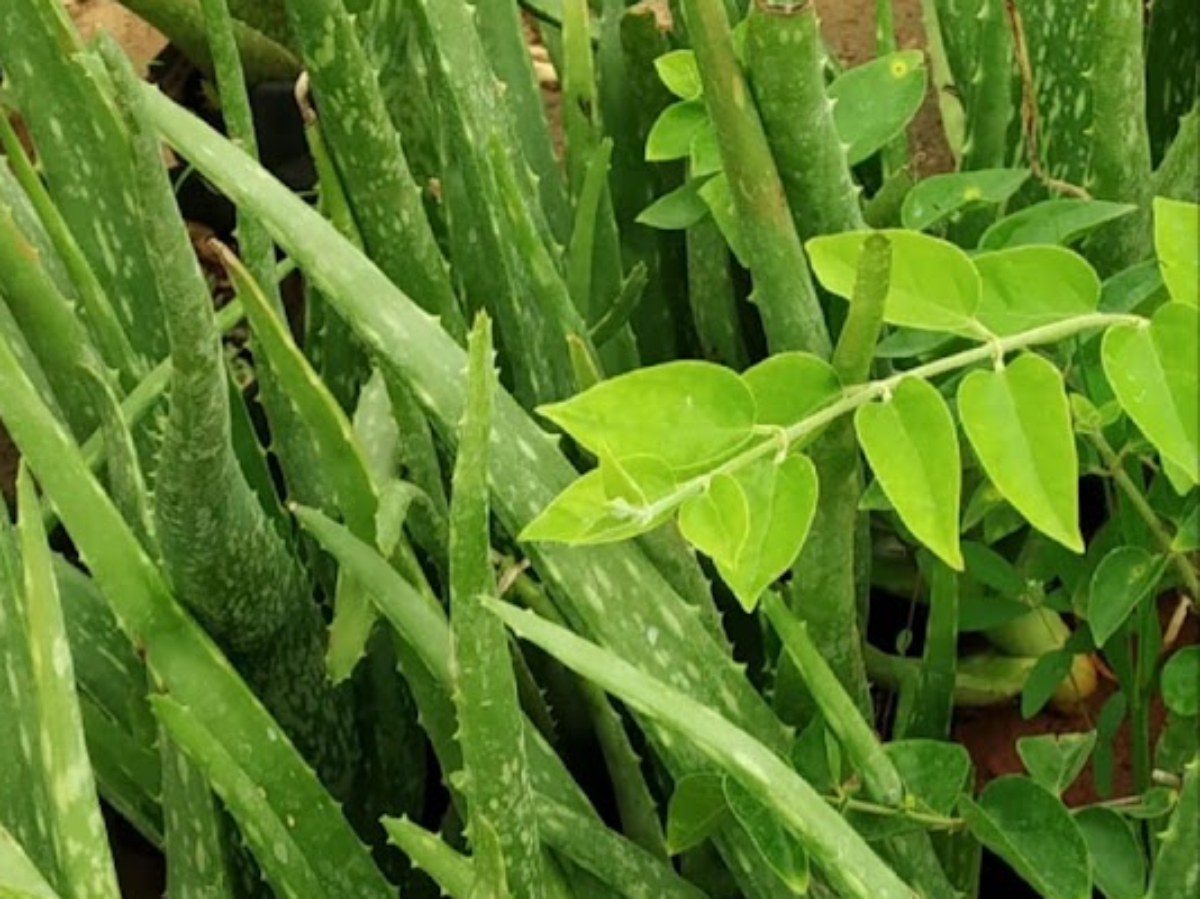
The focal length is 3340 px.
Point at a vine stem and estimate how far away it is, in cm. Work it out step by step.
Position in the image: (875, 394)
Edge pixels: (619, 511), (1140, 318)
Span in pixels = sqrt((1140 - 619)**2 + (511 - 318)**2) = 556 px
Real span ~ 13.1 cm
Depth = focal length * real span / span in pixels = 3340 * 13.1 / 556 = 78.7 cm
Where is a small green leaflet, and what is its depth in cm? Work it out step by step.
Position in the image: (661, 414)
Edge pixels: (540, 412), (753, 412)
Span in pixels = 753 - 540 = 213 px
Real span ~ 5.0 cm
Depth = focal length * real span / span in pixels = 3340 * 5.0 / 213 = 78.4 cm
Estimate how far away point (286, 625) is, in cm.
95.3
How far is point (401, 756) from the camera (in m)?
1.026
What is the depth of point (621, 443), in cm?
78.2
